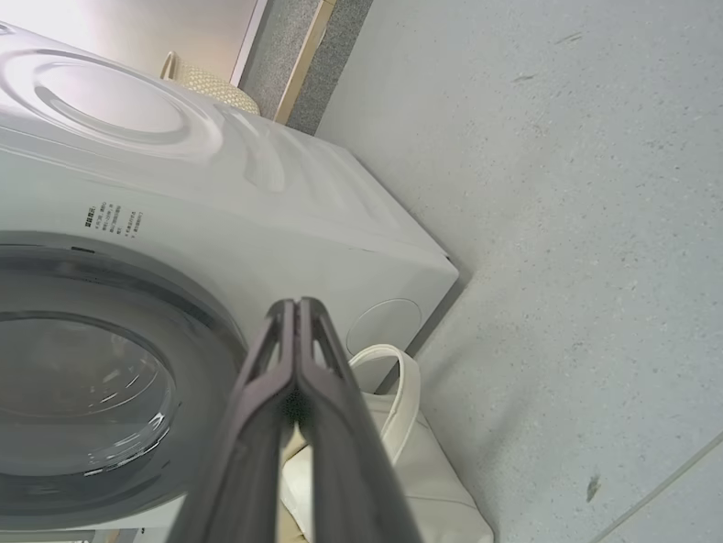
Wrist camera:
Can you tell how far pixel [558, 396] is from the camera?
Approximately 510 millimeters.
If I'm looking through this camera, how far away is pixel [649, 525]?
Approximately 420 millimeters.
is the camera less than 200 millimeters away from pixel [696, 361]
No.
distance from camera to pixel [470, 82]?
Approximately 718 millimeters.
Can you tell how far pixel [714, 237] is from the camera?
Approximately 427 millimeters.
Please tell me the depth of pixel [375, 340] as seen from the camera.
Approximately 630 millimeters.
